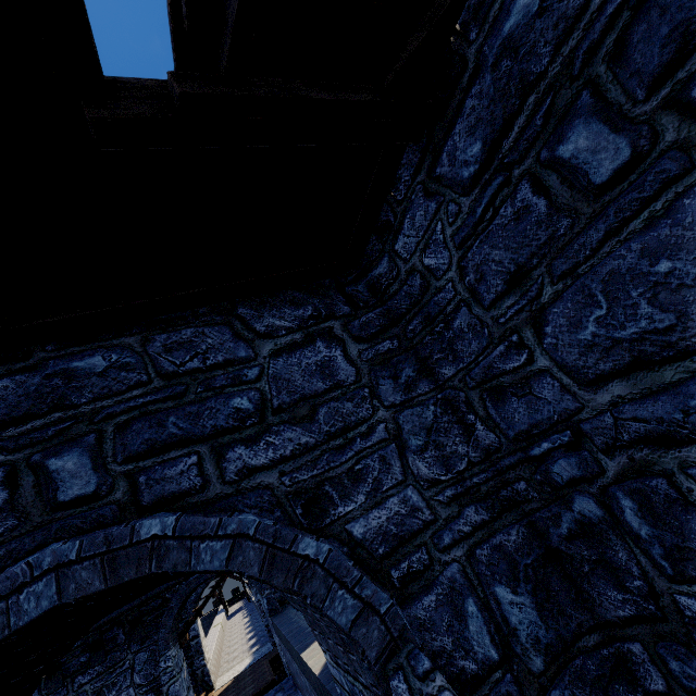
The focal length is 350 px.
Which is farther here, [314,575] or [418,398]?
[418,398]

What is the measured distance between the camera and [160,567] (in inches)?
77.3

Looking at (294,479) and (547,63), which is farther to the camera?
(294,479)

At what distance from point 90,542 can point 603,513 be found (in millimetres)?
3125

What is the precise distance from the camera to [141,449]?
92.0 inches

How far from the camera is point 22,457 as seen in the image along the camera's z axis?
2141mm

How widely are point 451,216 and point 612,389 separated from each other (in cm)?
156

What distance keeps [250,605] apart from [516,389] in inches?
2007

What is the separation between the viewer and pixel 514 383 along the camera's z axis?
8.43 feet

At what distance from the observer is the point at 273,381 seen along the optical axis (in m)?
2.86

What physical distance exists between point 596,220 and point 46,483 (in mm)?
3485

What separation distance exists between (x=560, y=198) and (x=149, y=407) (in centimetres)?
295

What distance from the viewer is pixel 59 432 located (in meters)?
2.26

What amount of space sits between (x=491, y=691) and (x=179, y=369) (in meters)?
2.98

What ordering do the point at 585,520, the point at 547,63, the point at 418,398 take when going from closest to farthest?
1. the point at 547,63
2. the point at 585,520
3. the point at 418,398

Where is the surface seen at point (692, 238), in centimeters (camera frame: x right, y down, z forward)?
(153, -49, 155)

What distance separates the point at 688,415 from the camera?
1746 millimetres

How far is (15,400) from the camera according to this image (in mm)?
2293

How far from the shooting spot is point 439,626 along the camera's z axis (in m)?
2.25

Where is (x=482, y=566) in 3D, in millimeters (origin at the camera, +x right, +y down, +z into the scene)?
(974, 1581, 2523)

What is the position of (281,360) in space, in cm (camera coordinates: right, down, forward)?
(-57, 11, 297)

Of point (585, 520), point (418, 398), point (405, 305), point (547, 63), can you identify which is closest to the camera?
point (547, 63)
